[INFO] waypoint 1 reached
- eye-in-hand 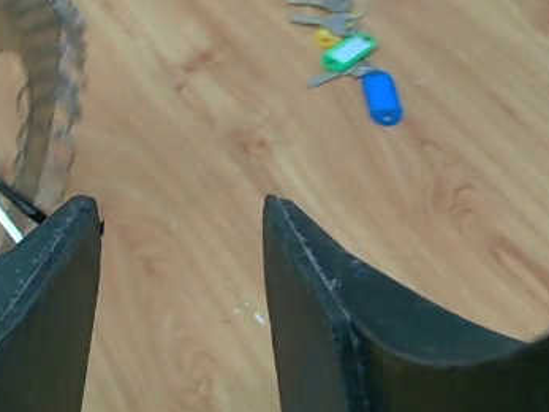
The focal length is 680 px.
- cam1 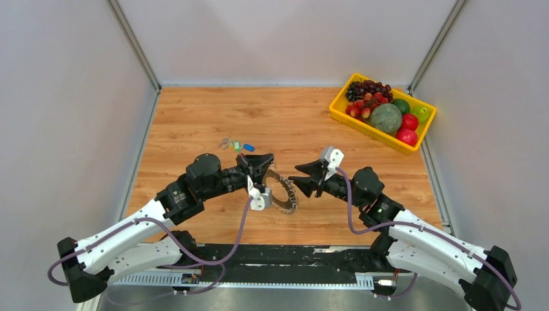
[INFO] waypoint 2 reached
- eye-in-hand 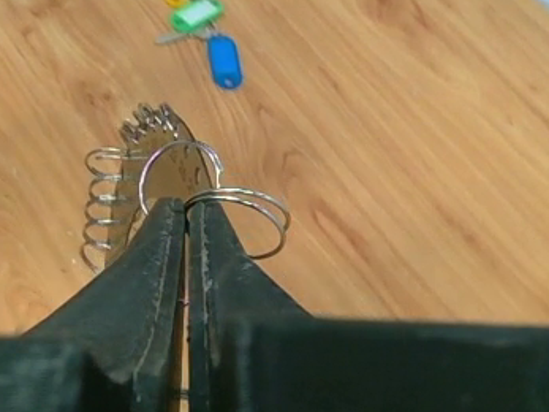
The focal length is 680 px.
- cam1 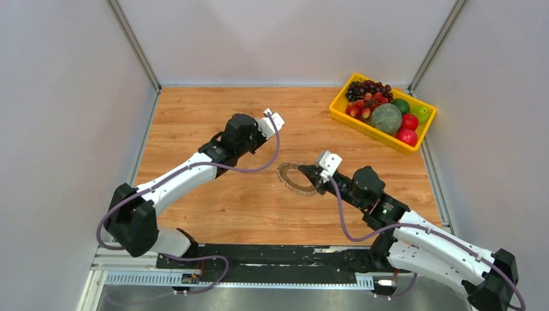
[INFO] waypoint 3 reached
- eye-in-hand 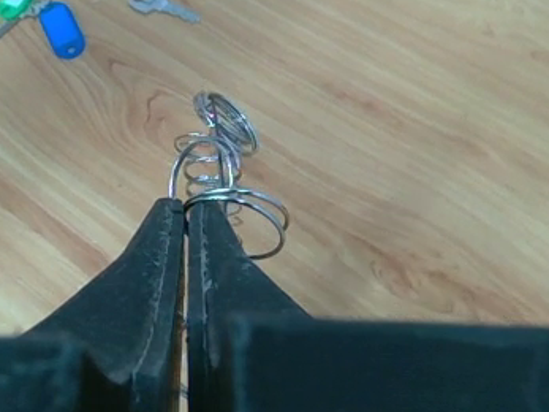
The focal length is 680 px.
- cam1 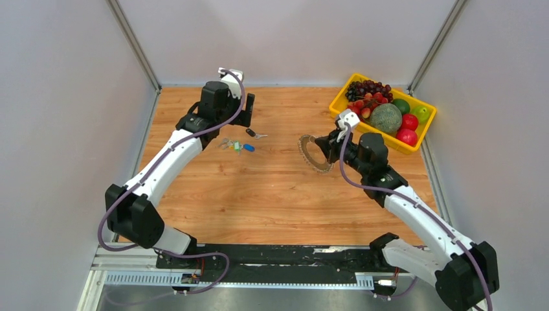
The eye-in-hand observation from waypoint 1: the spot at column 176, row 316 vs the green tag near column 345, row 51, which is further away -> the green tag near column 345, row 51
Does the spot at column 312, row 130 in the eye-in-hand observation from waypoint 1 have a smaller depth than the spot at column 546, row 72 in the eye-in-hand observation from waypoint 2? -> yep
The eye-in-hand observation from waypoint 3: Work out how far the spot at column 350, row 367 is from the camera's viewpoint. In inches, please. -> approximately 1.4 in
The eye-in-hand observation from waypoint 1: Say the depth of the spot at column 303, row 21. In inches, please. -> approximately 20.9 in
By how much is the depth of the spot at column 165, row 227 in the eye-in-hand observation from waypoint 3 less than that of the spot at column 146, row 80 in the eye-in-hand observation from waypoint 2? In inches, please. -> 13.5 in
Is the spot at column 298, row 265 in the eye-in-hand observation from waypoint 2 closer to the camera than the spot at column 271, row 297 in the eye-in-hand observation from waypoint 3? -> nope
